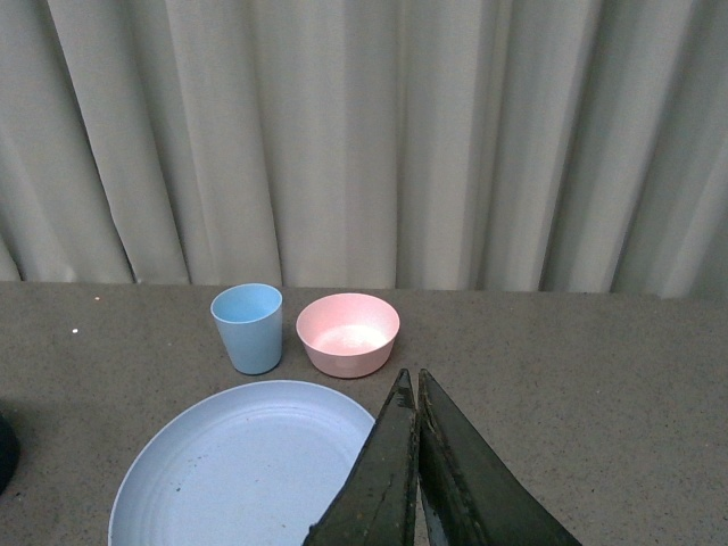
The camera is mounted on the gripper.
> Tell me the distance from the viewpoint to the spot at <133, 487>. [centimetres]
36.6 centimetres
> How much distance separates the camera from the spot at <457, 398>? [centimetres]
48.1 centimetres
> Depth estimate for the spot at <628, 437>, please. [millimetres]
433 millimetres
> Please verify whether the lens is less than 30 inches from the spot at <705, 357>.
Yes
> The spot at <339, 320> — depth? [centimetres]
57.6 centimetres
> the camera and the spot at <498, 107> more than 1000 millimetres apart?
No
